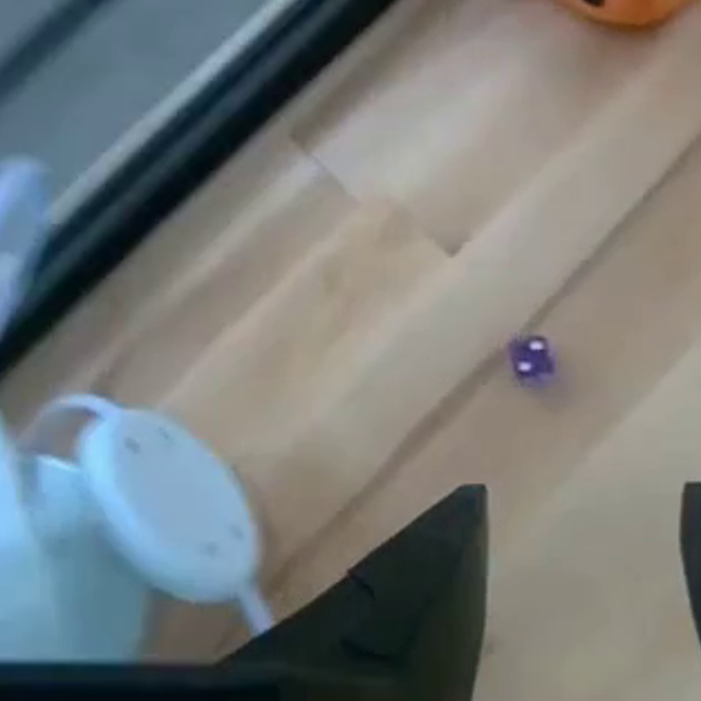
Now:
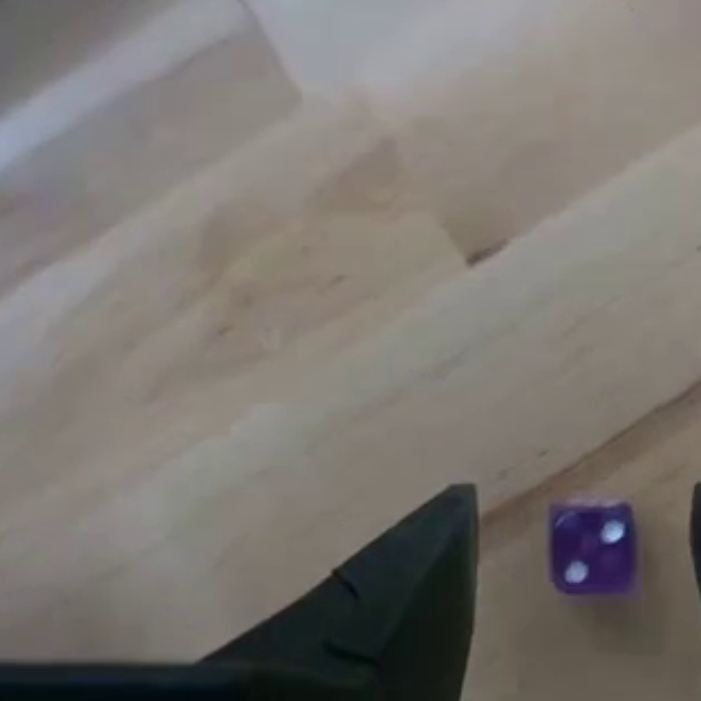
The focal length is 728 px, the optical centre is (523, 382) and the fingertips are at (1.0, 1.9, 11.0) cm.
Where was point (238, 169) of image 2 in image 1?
[334, 239]
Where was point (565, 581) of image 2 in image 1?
[519, 370]
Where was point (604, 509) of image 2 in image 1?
[532, 338]
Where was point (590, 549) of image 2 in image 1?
[529, 355]
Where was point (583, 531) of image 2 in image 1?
[524, 346]
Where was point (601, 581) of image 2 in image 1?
[537, 369]
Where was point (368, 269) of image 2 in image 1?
[404, 269]
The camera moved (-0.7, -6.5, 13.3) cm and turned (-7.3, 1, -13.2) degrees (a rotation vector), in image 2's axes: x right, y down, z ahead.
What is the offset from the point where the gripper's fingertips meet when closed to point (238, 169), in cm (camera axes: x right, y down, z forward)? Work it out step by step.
Match in image 1: (334, 239)
Lens distortion: small
Without the rotation = (334, 239) rotated by (7.3, -1, 13.2) degrees = (363, 96)
Parallax in x = 363 - 238 = 125 px
Pixels from centre = 363 - 523 = -160 px
Depth = (focal length * move right - pixels from centre * move ahead) / parallax = (728 * (-0.7) - (-160) * 13.3) / 125 = (-509.6 - (-2128)) / 125 = 1618.4 / 125 = 12.9 cm
Right of the camera = (x - centre x) * depth / focal length = (238 - 523) * 12.9 / 728 = -5.1 cm
Down from the camera = (y - centre y) * depth / focal length = (169 - 382) * 12.9 / 728 = -3.8 cm
From the fingertips = (right, down, depth) - fingertips = (-5.1, -3.8, 12.9) - (1.0, 1.9, 11.0) = (-6.1, -5.7, 1.9) cm
Would closing now pinch that exact spot? no
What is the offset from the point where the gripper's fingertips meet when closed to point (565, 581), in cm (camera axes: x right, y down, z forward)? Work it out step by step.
Match in image 1: (519, 370)
Lens distortion: small
Without the rotation = (519, 370) rotated by (7.3, -1, 13.2) degrees = (520, 275)
Parallax in y = 275 - 581 = -306 px
Pixels from centre = 275 - 382 = -107 px
Depth = (focal length * move down - pixels from centre * move ahead) / parallax = (728 * (-6.5) - (-107) * 13.3) / (-306) = (-4732 - (-1423.1)) / (-306) = -3308.9 / (-306) = 10.8 cm
Right of the camera = (x - centre x) * depth / focal length = (565 - 523) * 10.8 / 728 = 0.6 cm
Down from the camera = (y - centre y) * depth / focal length = (581 - 382) * 10.8 / 728 = 3.0 cm
From the fingertips = (right, down, depth) - fingertips = (0.6, 3.0, 10.8) - (1.0, 1.9, 11.0) = (-0.4, 1.1, -0.2) cm
Would closing now pinch that exact spot? yes
